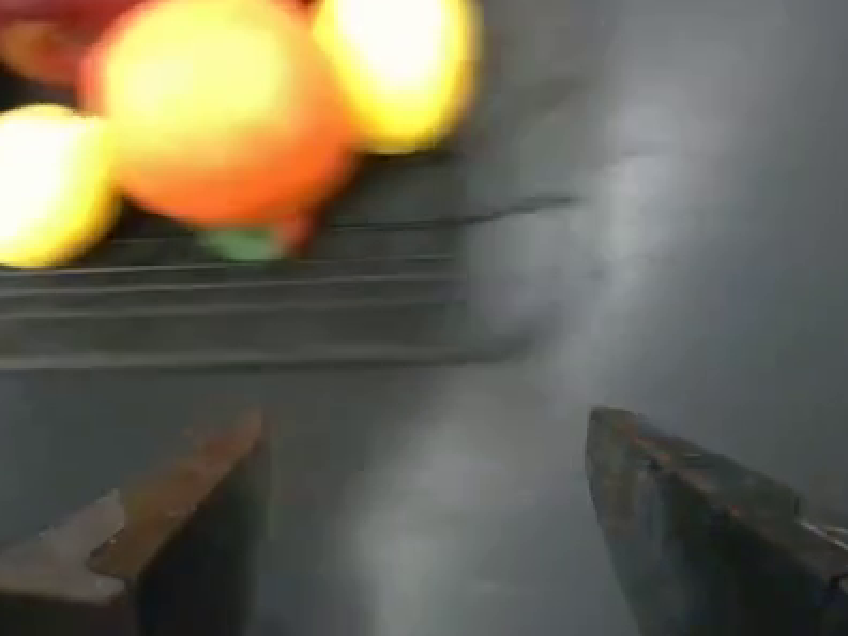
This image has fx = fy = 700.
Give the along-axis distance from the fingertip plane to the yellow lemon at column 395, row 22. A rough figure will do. approx. 0.14 meters
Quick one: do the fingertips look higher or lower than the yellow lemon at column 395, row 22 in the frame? lower
